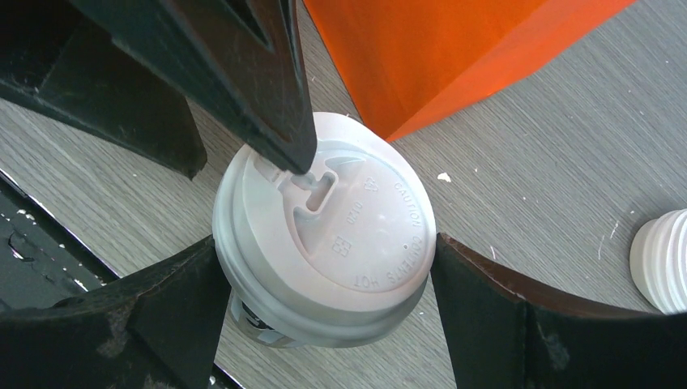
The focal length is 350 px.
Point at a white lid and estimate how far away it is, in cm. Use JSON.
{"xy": [339, 234], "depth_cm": 12.0}
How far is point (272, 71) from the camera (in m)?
0.09
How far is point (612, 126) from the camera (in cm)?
29.6
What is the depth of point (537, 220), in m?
0.27
